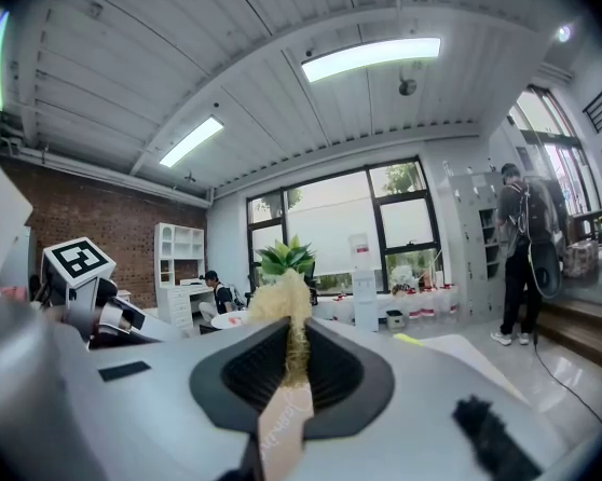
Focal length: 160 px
Prompt: Which is further into the scene, the spot at 203,107 or the spot at 429,259?
Response: The spot at 429,259.

Prompt: Which is further into the scene, the spot at 206,251 or the spot at 359,141?
Response: The spot at 206,251.

Prompt: Which is further into the scene, the spot at 260,244 or the spot at 363,169?
Response: The spot at 260,244.

Prompt: How far is the spot at 158,218 from me, looking through this camera?
Response: 2.57 meters.

Prompt: What's the as-the-crow-flies distance from the spot at 158,218 to the spot at 429,259?
Response: 4.91 meters.

